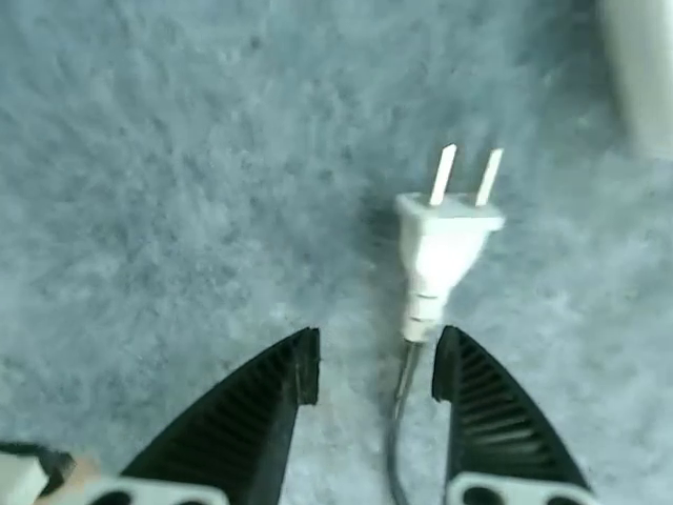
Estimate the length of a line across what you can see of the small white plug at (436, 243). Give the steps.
True size ~ 2.0 cm
Edge pixels: (400, 245), (485, 242)
Size in pixels = sqrt((485 - 400)**2 + (245 - 242)**2) = 85 px
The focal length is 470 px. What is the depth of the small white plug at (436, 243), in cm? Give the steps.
Distance from the camera = focal length * true size / size in pixels = 470 * 2.0 / 85 = 11.1 cm
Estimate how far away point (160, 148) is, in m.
0.109
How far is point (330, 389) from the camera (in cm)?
13.4
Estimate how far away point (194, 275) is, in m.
0.120
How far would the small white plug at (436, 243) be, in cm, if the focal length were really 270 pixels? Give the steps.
Distance from the camera = focal length * true size / size in pixels = 270 * 2.0 / 85 = 6.4 cm
